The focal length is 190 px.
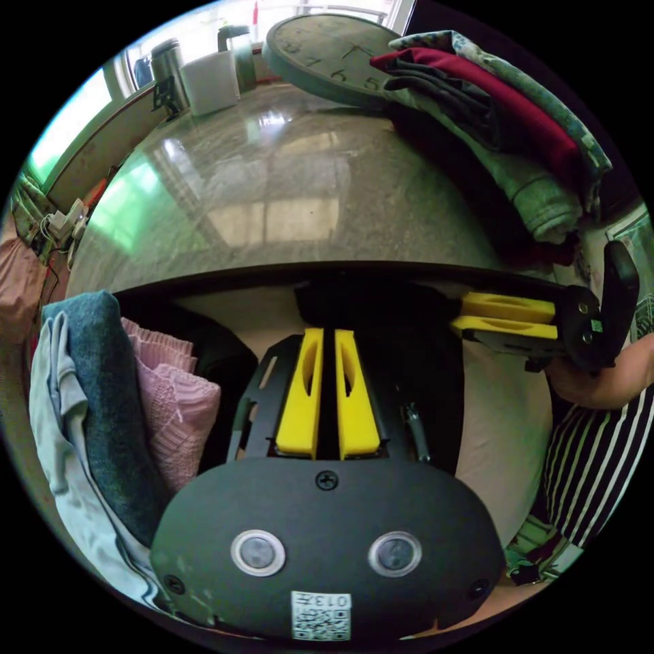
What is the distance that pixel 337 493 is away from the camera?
42 mm

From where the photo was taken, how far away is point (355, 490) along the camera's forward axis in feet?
0.139
